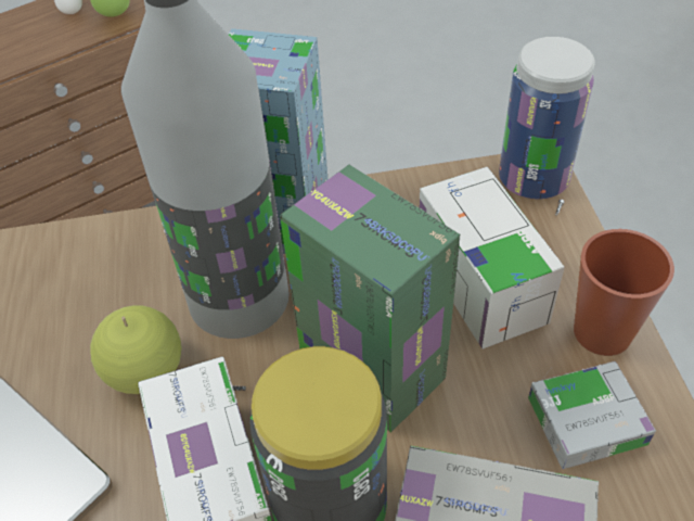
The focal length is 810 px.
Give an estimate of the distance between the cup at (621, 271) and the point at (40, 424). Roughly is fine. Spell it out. forty-seven centimetres
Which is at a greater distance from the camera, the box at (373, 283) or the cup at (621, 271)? the cup
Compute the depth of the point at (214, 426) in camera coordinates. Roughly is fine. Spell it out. fifty-four centimetres
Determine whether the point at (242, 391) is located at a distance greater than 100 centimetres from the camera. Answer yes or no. no
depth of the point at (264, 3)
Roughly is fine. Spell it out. two hundred sixty-six centimetres
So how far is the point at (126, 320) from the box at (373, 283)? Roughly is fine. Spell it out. twenty-two centimetres
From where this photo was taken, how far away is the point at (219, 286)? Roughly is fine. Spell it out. sixty-two centimetres
